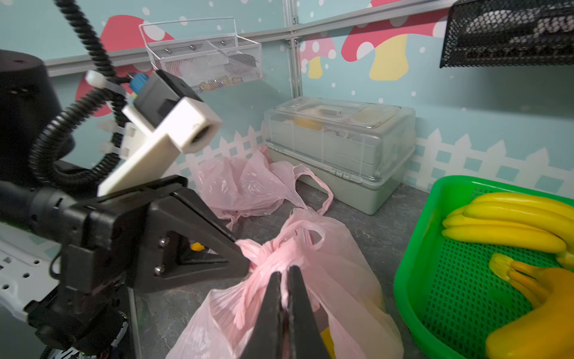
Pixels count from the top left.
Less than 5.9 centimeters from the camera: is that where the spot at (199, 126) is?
No
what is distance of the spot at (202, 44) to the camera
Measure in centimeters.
55.6 centimeters from the camera.
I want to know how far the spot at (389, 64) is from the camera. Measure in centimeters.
Approximately 56.0 centimeters.
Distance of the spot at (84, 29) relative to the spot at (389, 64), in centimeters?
Roughly 64.0 centimeters.
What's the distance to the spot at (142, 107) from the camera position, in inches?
Roughly 5.2 inches from the viewpoint.
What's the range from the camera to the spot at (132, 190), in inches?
Looks like 5.8 inches.
